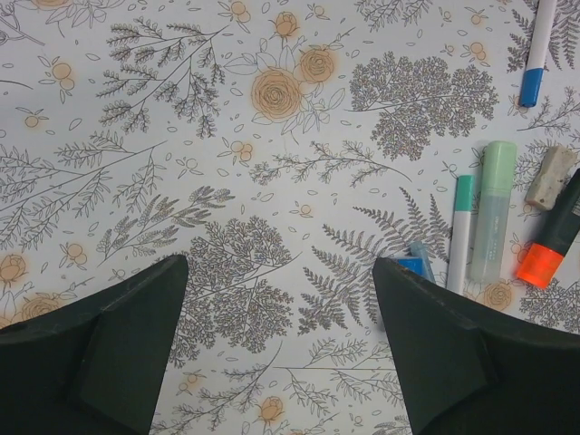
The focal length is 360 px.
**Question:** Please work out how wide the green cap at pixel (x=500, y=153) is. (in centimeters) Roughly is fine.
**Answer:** 2

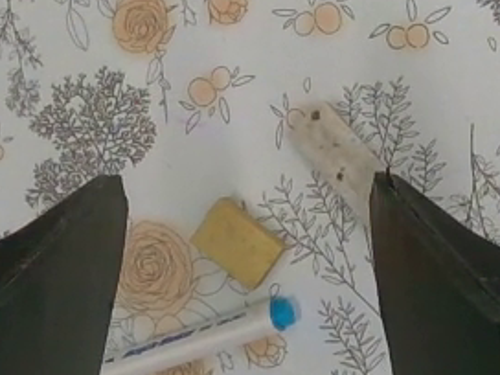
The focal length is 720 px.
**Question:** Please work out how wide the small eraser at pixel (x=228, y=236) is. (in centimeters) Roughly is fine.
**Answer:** 2

